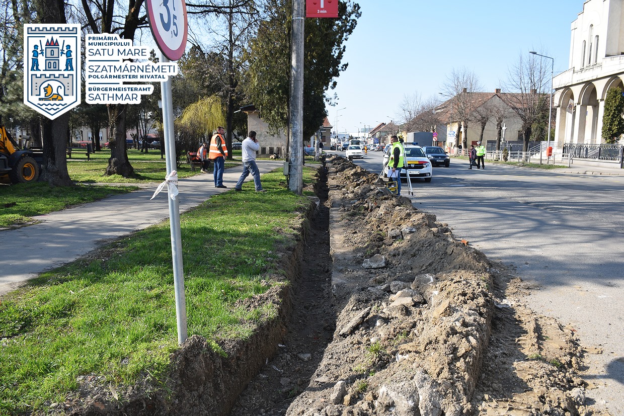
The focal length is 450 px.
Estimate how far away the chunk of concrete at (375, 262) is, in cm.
663.7
